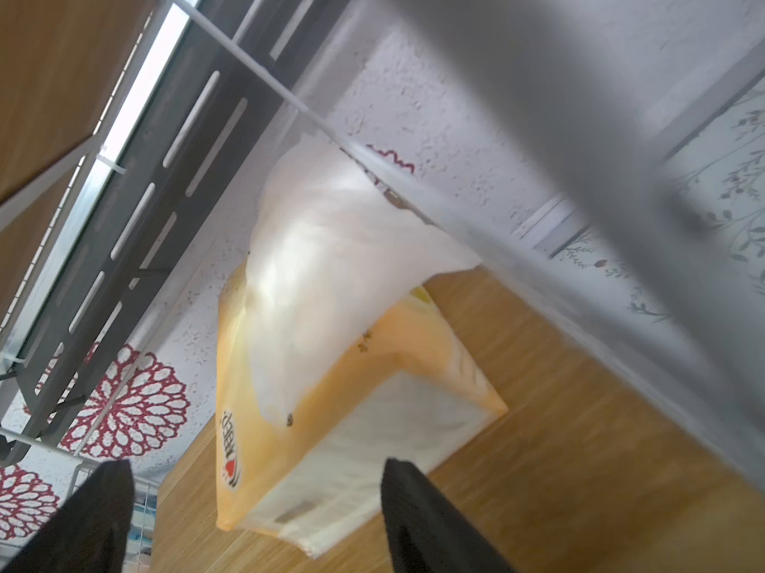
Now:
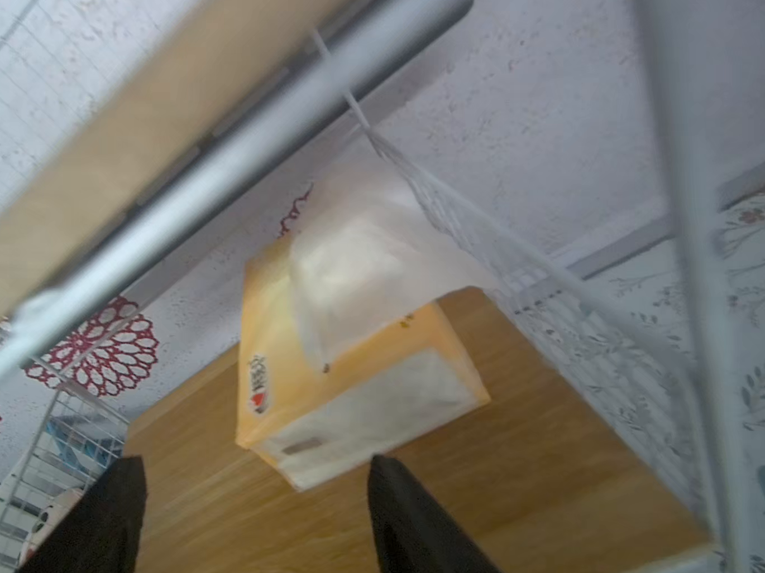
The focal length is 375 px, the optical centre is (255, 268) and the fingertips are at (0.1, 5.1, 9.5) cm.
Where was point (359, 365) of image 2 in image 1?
[323, 410]
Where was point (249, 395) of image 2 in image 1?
[223, 463]
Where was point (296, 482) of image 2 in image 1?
[308, 548]
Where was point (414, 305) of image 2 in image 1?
[371, 318]
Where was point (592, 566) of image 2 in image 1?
out of view
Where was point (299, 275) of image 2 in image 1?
[252, 305]
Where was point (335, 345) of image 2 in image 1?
[294, 388]
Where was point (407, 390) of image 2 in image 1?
[391, 425]
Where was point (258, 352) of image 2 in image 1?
[227, 407]
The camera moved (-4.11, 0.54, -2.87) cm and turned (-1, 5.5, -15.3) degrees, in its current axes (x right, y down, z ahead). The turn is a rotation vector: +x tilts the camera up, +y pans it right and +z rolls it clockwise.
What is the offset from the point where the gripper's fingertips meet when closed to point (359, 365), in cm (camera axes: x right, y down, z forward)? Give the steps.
Match in image 1: (323, 410)
Lens distortion: small
Without the rotation = (323, 410) rotated by (1, -5.5, 15.3) degrees = (248, 410)
Parallax in x = 248 - 359 = -111 px
Pixels from centre = 248 - 255 = -7 px
Depth = (focal length * move right - pixels from centre * move ahead) / parallax = (375 * (-4.11) - (-7) * (-2.87)) / (-111) = (-1541.25 - 20.09) / (-111) = -1561.34 / (-111) = 14.1 cm
Right of the camera: about 3.9 cm
Down from the camera: about 3.4 cm
From the fingertips = (right, down, depth) - fingertips = (3.9, 3.4, 14.1) - (0.1, 5.1, 9.5) = (3.8, -1.7, 4.6) cm
Would closing now pinch that exact spot? no
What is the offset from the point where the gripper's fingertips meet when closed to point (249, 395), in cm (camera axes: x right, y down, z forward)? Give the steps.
Match in image 1: (223, 463)
Lens distortion: small
Without the rotation = (223, 463) rotated by (1, -5.5, 15.3) degrees = (137, 438)
Parallax in x = 137 - 249 = -112 px
Pixels from centre = 137 - 255 = -118 px
Depth = (focal length * move right - pixels from centre * move ahead) / parallax = (375 * (-4.11) - (-118) * (-2.87)) / (-112) = (-1541.25 - 338.66) / (-112) = -1879.91 / (-112) = 16.8 cm
Right of the camera: about -0.2 cm
Down from the camera: about 5.3 cm
From the fingertips = (right, down, depth) - fingertips = (-0.2, 5.3, 16.8) - (0.1, 5.1, 9.5) = (-0.3, 0.2, 7.3) cm
Would closing now pinch that exact spot? no
